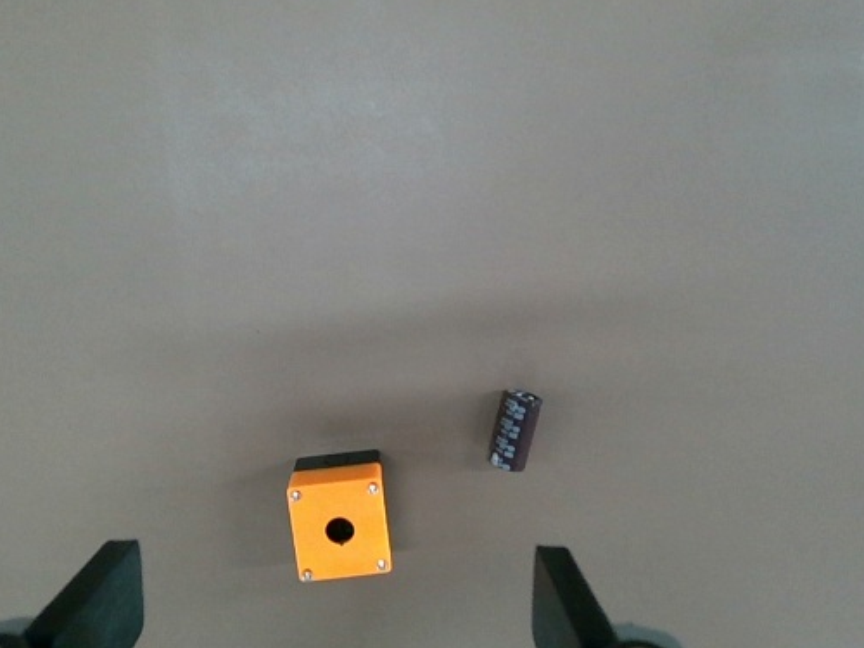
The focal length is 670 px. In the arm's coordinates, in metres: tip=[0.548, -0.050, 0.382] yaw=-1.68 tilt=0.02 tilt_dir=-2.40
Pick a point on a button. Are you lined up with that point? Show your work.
Button: pixel (339, 519)
Going straight down, the gripper lands at: (362, 330)
Gap right in the image ≈ -0.020 m
Gap up in the image ≈ -0.142 m
Image right, in the arm's axes = (cos(yaw), sin(yaw)) = (cos(-1.68), sin(-1.68)) = (-0.109, -0.994)
Image up, in the arm's axes = (-sin(yaw), cos(yaw)) = (0.994, -0.109)
Move = gap right × image right + gap up × image up = -0.020 × (-0.109, -0.994) + (-0.142) × (0.994, -0.109) = (-0.139, 0.035) m
Goal = tip + move = (0.548, -0.050) + (-0.139, 0.035) = (0.409, -0.015) m
Distance to move = √((-0.139)² + 0.035²) = 0.143 m
Lined up (within 0.02 m)? 0.143 ≥ 0.02, so no
